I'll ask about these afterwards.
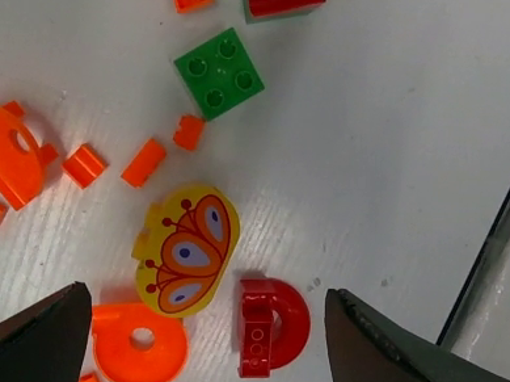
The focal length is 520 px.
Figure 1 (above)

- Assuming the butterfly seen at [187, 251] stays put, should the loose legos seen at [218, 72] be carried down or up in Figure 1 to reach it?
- down
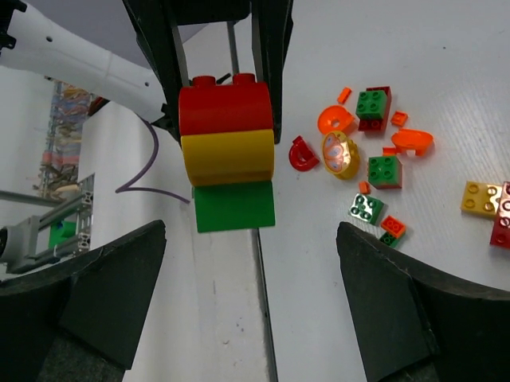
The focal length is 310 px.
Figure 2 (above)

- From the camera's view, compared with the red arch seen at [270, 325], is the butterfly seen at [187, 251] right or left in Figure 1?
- left
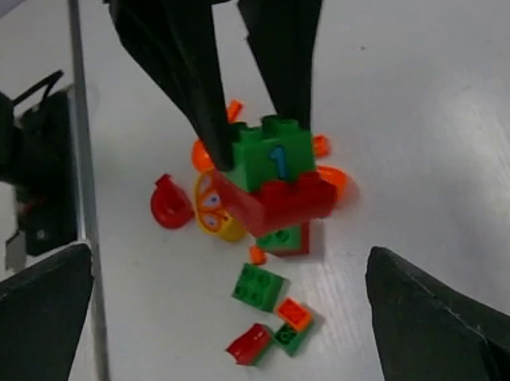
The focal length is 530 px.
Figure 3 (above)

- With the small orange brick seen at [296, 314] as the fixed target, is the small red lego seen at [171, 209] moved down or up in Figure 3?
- down
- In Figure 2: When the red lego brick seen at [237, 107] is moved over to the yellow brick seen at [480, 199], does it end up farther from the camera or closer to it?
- farther
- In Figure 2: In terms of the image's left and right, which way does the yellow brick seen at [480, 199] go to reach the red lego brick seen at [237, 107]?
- left
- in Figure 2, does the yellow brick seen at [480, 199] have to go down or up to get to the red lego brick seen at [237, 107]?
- up
